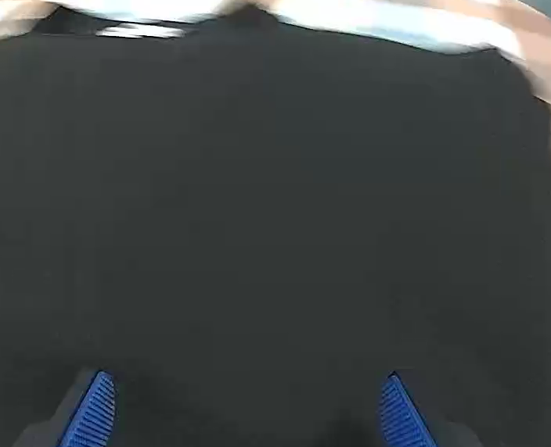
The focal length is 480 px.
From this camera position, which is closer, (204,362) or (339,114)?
(204,362)

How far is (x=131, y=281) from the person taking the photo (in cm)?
17.3

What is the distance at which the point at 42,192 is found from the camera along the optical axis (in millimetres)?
199

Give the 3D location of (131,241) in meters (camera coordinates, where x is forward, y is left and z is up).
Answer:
(0.184, 0.057, -0.007)

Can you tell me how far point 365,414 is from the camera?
0.14 m

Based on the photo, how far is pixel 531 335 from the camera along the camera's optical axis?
0.16 meters

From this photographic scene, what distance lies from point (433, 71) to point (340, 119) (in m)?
0.09

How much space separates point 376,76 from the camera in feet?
0.85

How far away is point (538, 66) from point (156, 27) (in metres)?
0.29

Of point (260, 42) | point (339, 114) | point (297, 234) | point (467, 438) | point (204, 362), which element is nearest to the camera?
point (467, 438)

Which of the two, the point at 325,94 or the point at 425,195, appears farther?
the point at 325,94

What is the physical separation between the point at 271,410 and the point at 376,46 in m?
0.24

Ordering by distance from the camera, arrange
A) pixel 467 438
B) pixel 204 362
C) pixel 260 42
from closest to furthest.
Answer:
pixel 467 438
pixel 204 362
pixel 260 42

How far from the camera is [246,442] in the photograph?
0.440 feet

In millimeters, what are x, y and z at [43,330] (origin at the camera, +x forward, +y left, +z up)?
(156, 84, -38)

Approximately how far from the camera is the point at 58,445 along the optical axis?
0.08 meters

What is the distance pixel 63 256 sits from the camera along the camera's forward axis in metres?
0.18

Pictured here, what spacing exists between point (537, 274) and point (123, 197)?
179 mm

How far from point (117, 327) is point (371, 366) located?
0.09 m

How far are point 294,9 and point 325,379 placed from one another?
317mm

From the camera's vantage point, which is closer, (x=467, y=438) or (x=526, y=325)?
(x=467, y=438)

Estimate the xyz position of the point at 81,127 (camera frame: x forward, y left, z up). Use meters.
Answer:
(0.226, 0.097, 0.050)

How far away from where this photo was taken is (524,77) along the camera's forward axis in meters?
0.28
